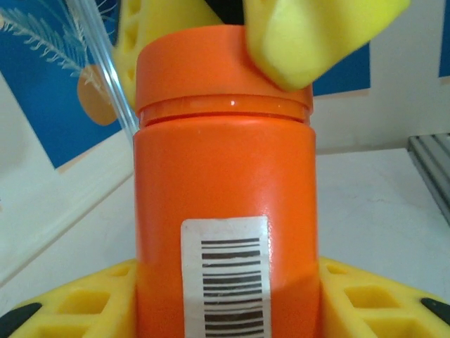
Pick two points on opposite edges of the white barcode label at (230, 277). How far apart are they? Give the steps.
Actual size: about 1.9 cm
Opposite edges: (183, 279), (269, 276)
Apparent size = sqrt((269 - 183)^2 + (279 - 276)^2) = 86 px
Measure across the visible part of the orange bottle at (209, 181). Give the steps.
Actual size: about 4.5 cm
Opposite edges: (135, 183), (315, 180)
Apparent size = sqrt((315 - 135)^2 + (183 - 180)^2) = 180 px
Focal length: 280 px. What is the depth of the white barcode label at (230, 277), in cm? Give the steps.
Distance from the camera = focal length * actual size / apparent size = 280 * 1.9 / 86 = 6.2 cm
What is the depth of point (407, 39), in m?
0.540
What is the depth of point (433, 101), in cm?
57.6
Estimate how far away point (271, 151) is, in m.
0.061
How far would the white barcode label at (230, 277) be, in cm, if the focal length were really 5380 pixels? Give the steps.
Distance from the camera = focal length * actual size / apparent size = 5380 * 1.9 / 86 = 118.9 cm
